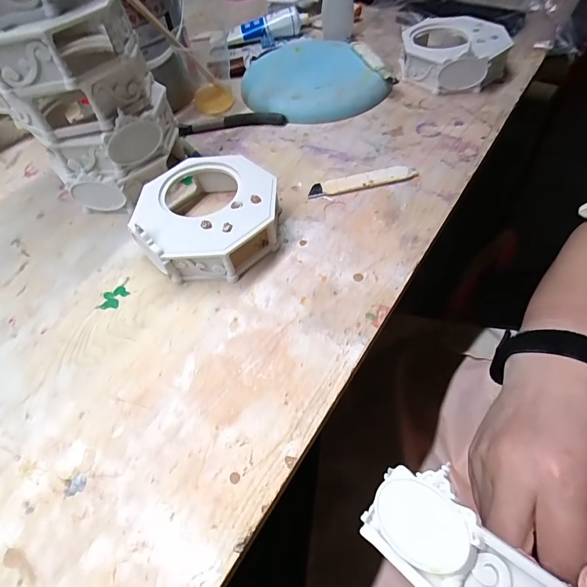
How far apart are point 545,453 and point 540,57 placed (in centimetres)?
49.6

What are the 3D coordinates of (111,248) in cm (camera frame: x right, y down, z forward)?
(-16.1, -3.9, 32.3)

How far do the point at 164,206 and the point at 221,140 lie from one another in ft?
0.507

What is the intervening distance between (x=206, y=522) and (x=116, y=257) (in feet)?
0.727

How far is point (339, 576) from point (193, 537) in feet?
0.706

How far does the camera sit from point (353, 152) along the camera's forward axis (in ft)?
1.237

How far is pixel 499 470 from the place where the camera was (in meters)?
0.197

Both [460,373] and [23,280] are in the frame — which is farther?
[460,373]

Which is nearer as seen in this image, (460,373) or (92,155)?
(92,155)

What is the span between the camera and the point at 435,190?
1.102 ft

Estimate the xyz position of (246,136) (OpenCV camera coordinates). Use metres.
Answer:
(-0.053, -0.175, 0.410)

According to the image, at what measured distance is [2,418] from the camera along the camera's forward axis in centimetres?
24.2

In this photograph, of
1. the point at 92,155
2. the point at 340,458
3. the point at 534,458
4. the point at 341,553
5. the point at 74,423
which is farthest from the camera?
the point at 340,458

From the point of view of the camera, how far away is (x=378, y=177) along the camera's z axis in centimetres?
34.5

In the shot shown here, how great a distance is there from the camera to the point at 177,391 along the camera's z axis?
24.3cm

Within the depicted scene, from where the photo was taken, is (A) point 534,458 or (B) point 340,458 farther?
(B) point 340,458

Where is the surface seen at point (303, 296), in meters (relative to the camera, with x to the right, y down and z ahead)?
(0.008, 0.002, 0.279)

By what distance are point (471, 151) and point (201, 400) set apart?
0.340m

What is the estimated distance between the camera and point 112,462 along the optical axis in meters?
0.220

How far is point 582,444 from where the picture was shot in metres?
0.185

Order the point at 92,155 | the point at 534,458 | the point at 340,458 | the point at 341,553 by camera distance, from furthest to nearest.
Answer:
the point at 340,458 → the point at 341,553 → the point at 92,155 → the point at 534,458

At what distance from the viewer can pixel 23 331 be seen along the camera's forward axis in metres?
0.281

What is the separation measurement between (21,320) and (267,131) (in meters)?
0.301
